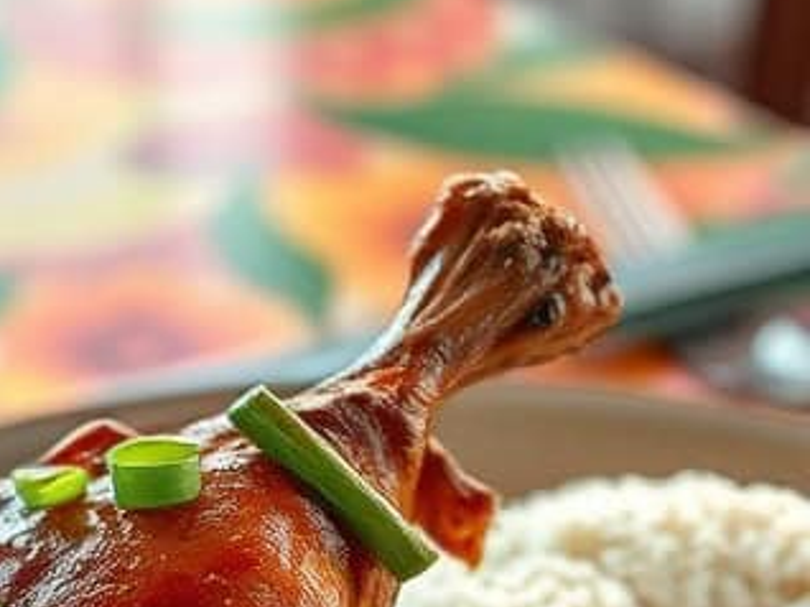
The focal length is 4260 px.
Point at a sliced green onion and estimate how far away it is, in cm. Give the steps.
Pixel: (332, 483)
Edges: (243, 396), (429, 567)
Size in pixels = √((429 - 243)² + (567 - 396)²) = 253 px
Real size ≈ 3.5 cm
Depth = focal length · real size / size in pixels = 4260 · 3.5 / 253 = 58.9 cm
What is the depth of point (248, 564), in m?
0.58
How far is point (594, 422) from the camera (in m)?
0.71
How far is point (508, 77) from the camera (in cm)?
93.7
